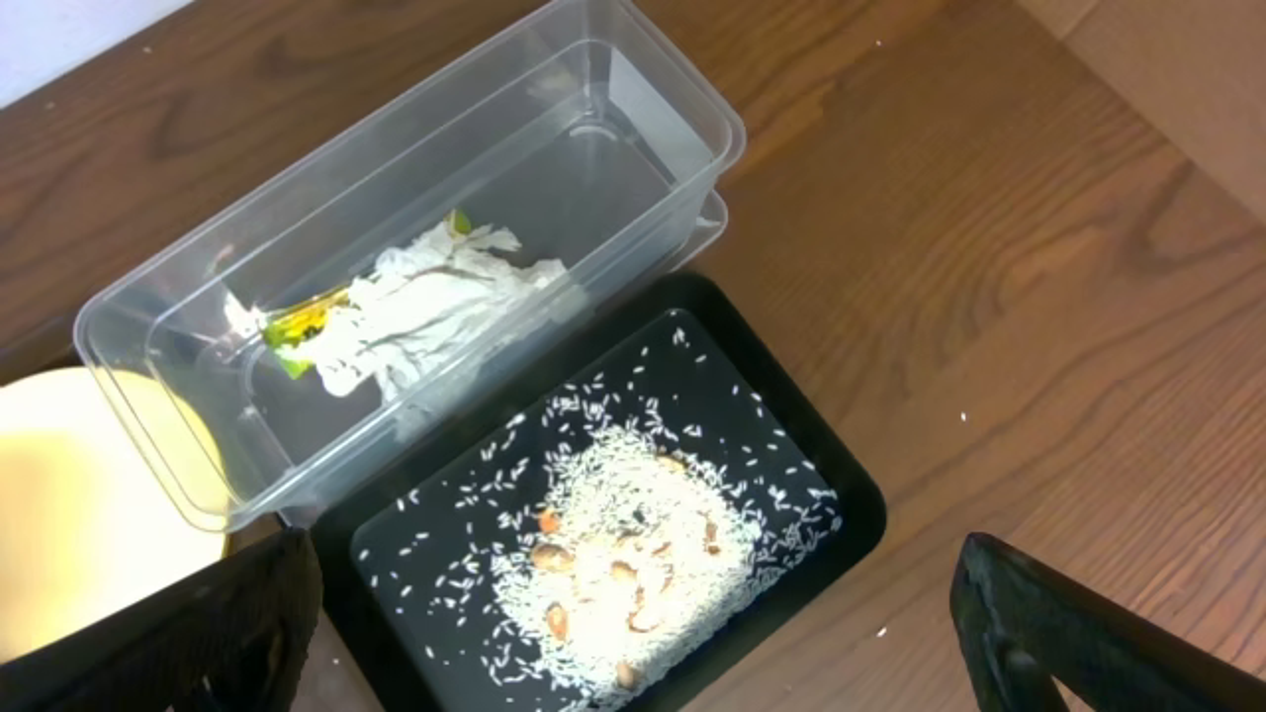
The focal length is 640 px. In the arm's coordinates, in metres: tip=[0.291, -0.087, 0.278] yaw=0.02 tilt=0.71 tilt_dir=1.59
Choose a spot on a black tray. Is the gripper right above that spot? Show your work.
Black tray: pixel (736, 386)
Going straight down, the gripper lands at: (629, 553)
Gap right in the image ≈ 0.066 m
Gap up in the image ≈ 0.100 m
Image right, in the arm's axes = (cos(yaw), sin(yaw)) = (cos(0.02), sin(0.02)) = (1.000, 0.020)
Image up, in the arm's axes = (-sin(yaw), cos(yaw)) = (-0.020, 1.000)
Move = gap right × image right + gap up × image up = 0.066 × (1.000, 0.020) + 0.100 × (-0.020, 1.000) = (0.064, 0.101) m
Goal = tip + move = (0.291, -0.087) + (0.064, 0.101) = (0.355, 0.014) m
Length of the move = √(0.064² + 0.101²) = 0.120 m
Lined up (within 0.02 m)? 0.120 ≥ 0.02, so no
